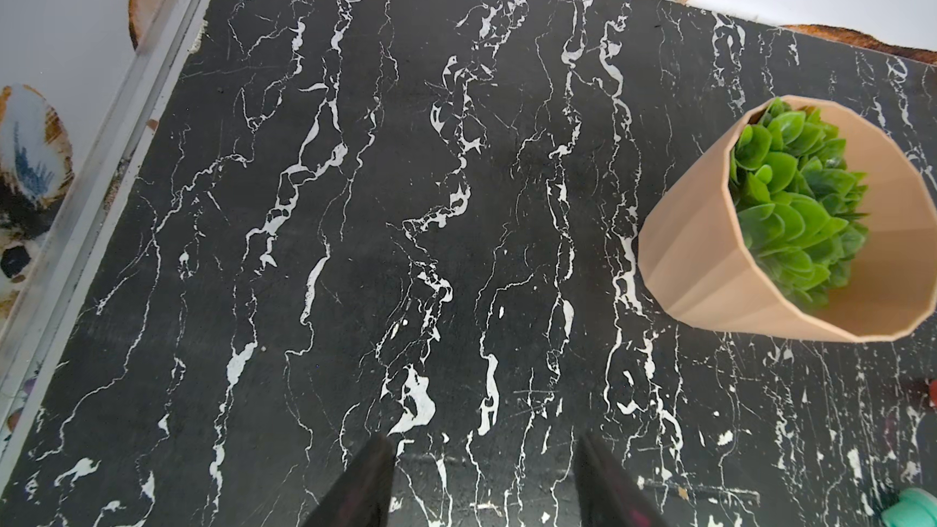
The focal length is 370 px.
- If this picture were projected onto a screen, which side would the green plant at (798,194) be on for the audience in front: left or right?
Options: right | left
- right
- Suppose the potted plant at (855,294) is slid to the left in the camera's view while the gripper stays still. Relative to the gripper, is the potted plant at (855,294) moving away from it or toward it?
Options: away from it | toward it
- toward it
